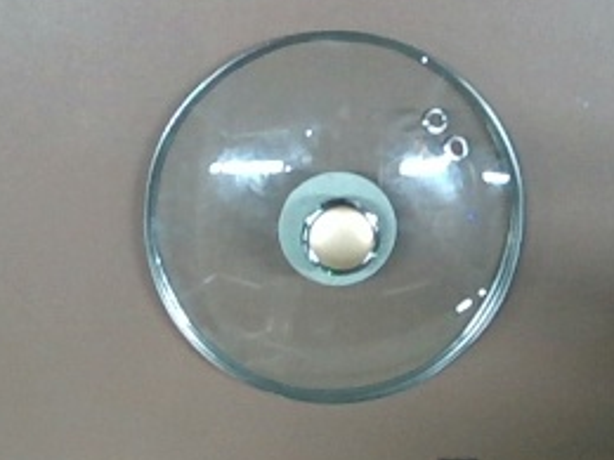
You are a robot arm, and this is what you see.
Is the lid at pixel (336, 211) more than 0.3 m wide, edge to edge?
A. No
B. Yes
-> A
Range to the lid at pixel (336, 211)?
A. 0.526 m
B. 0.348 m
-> A
